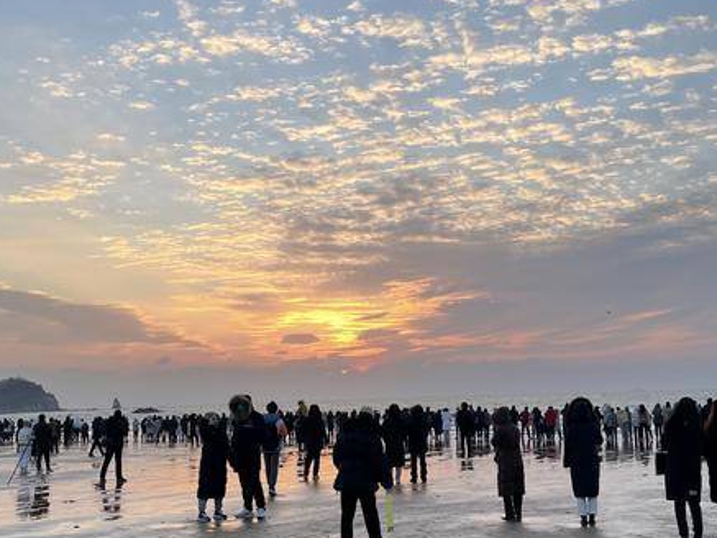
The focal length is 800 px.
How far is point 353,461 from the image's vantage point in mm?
11095

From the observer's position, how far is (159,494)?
21.5m

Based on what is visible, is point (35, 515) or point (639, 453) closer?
point (35, 515)

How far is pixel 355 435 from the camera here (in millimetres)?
11221

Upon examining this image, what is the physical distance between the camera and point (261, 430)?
16443mm

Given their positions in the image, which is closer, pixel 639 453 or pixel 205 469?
pixel 205 469

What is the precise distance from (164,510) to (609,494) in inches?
392

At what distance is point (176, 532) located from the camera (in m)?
14.2

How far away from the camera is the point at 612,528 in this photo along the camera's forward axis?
1279cm

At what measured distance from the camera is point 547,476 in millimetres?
23283

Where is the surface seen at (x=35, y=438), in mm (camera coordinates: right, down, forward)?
(-12462, 6675, 31916)

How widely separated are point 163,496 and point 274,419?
459 cm

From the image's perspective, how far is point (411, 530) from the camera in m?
13.5

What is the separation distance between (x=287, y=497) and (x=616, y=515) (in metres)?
8.19

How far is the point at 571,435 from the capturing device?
43.2 ft

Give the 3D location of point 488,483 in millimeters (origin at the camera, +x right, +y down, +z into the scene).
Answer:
(3593, 5946, 21623)

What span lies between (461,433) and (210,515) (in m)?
19.4

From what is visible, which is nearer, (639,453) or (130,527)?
(130,527)

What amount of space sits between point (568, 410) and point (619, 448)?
24641mm

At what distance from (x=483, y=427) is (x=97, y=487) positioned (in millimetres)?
23738

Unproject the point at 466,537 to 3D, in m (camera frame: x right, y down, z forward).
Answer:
(1.74, 4.32, 12.55)
